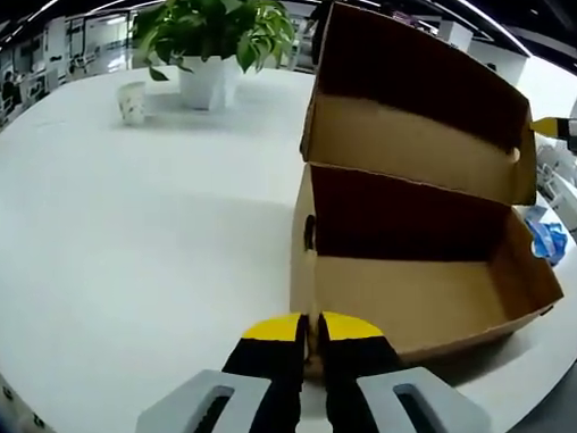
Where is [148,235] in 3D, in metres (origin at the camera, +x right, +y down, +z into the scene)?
(-0.156, 0.022, 0.234)

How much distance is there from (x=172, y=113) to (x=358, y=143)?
0.445m

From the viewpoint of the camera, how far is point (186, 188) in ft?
0.971

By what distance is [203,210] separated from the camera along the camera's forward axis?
0.272 m

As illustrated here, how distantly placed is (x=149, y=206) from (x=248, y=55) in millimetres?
291

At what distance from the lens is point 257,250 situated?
244 millimetres

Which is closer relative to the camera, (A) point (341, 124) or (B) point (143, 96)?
(A) point (341, 124)

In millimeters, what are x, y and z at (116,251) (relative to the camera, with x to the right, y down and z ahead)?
(-190, 39, 212)

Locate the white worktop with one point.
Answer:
(113,233)

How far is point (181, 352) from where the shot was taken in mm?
159

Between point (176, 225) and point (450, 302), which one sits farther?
point (176, 225)

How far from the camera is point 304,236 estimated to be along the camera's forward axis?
14.4 cm

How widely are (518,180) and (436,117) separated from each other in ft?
0.544

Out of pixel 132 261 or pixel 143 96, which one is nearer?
pixel 132 261

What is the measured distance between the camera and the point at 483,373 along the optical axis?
0.488 ft

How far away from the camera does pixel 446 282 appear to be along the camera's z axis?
218mm

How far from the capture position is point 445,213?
215mm

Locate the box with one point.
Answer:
(419, 301)

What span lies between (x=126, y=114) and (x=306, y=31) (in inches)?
108.90
